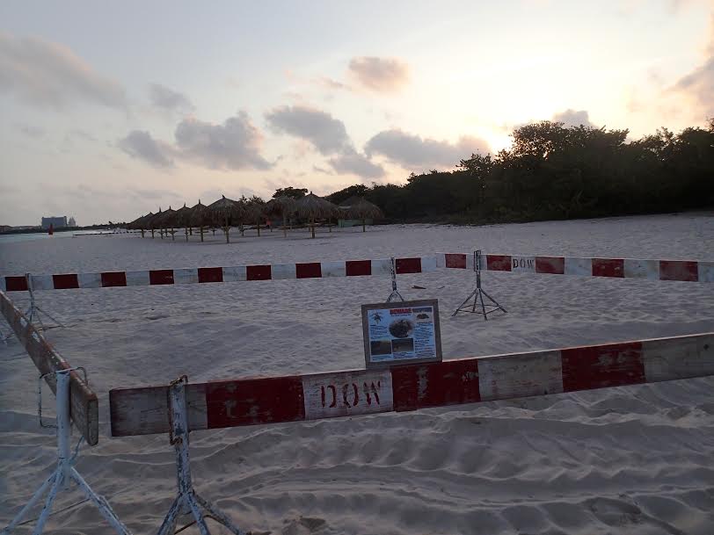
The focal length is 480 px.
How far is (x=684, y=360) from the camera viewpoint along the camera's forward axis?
2186mm

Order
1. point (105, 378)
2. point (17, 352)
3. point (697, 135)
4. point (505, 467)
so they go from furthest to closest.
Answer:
1. point (697, 135)
2. point (17, 352)
3. point (105, 378)
4. point (505, 467)

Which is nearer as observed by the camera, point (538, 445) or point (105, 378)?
point (538, 445)

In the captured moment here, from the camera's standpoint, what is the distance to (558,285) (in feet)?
26.2

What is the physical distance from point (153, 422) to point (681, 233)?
58.6 feet

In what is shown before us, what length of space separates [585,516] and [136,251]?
2460cm

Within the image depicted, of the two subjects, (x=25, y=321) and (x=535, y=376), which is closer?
(x=535, y=376)

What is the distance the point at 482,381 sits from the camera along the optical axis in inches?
81.7

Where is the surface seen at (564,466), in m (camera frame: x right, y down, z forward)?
(1.15, 1.10, 2.65)

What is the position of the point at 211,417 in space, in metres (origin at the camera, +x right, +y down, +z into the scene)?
(-0.56, 0.58, 1.86)

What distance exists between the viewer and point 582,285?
7.77 metres

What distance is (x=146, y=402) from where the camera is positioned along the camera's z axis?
5.98ft

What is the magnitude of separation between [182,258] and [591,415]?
16534 mm

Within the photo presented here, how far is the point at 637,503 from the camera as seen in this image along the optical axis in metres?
2.30

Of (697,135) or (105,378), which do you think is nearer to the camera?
(105,378)

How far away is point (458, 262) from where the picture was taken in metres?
6.47

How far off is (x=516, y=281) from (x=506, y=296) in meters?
1.34

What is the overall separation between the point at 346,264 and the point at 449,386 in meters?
4.30

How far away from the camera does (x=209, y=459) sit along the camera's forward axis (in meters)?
2.95

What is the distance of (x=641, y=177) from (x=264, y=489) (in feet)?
112

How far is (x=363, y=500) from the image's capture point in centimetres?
244

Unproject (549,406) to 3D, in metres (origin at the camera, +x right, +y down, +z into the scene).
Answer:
(1.37, 0.99, 3.42)

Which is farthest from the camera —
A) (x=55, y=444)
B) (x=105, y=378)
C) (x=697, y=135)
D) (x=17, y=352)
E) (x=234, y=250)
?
(x=697, y=135)
